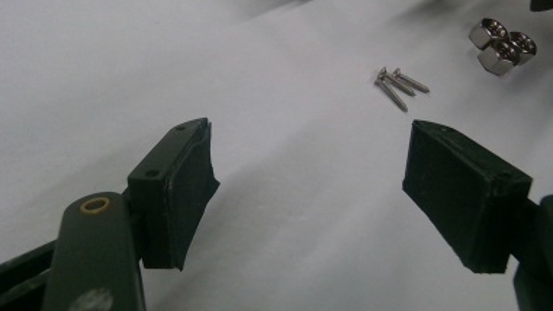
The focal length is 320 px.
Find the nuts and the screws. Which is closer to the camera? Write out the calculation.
Nuts: at (502, 45), depth ≈ 20.9 cm
Screws: at (398, 86), depth ≈ 18.2 cm
Comparison: 18.2 < 20.9
Closer: screws
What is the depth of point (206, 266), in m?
0.11
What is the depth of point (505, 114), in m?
0.19
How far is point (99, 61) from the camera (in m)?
0.14
